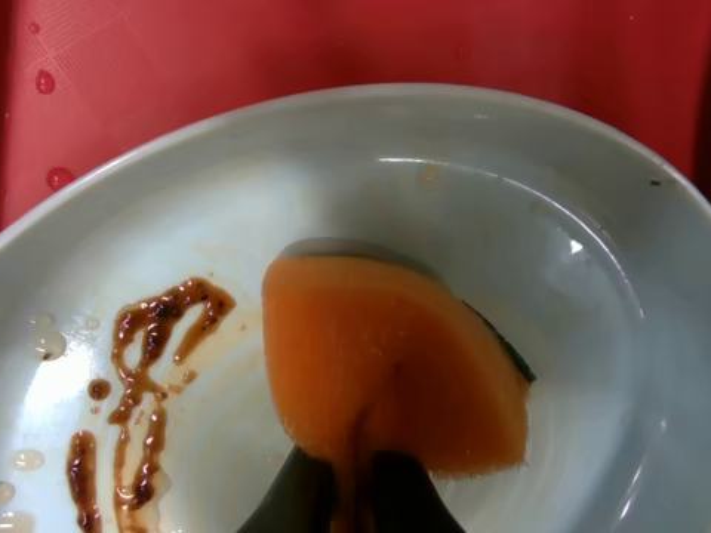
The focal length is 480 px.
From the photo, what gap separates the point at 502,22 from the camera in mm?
84

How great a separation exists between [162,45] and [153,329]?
0.045m

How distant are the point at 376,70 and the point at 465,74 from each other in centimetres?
1.6

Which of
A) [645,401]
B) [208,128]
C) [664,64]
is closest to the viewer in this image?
[208,128]

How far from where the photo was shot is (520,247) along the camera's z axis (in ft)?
0.320

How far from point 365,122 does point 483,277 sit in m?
0.043

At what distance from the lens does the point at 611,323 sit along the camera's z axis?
0.363 ft

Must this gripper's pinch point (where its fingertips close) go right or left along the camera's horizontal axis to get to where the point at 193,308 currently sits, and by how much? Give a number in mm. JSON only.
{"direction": "left", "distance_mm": 27}

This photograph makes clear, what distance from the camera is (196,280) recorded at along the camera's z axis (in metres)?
0.081

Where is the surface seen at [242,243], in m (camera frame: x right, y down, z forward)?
(-0.019, -0.004, 0.082)

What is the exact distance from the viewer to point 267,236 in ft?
0.272

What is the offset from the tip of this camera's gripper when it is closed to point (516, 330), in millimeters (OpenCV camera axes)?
(36, -20, 11)

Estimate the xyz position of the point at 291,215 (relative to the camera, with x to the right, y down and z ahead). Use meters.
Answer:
(-0.011, -0.009, 0.083)

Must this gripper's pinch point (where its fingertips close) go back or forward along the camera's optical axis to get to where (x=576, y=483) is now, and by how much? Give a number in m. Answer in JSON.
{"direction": "forward", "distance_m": 0.033}

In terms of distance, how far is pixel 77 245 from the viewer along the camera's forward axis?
0.239 feet

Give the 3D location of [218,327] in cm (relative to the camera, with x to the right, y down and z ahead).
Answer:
(-2.4, 1.1, 8.4)

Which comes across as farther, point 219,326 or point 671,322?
point 671,322

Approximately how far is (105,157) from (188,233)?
0.018 meters

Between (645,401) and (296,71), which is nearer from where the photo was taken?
(296,71)

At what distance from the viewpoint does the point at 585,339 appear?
0.112 metres

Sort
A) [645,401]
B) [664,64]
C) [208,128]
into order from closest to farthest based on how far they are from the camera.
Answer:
[208,128]
[664,64]
[645,401]

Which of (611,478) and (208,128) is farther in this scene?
(611,478)

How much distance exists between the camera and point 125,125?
7.6cm

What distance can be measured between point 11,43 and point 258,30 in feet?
0.116

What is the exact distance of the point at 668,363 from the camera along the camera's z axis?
11.3cm

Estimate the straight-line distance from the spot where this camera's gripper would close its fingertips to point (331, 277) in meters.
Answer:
0.034

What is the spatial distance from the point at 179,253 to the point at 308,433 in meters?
0.037
